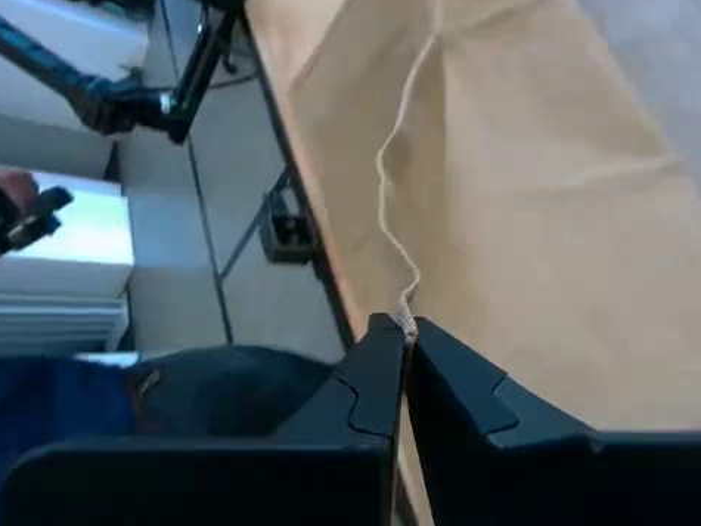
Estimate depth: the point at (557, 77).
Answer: 28.4 centimetres
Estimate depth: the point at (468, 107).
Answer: 33.9 centimetres
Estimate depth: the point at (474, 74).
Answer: 33.7 centimetres
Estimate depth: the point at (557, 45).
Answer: 28.5 centimetres
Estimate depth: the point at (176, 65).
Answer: 370.5 centimetres
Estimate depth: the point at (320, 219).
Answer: 48.9 centimetres
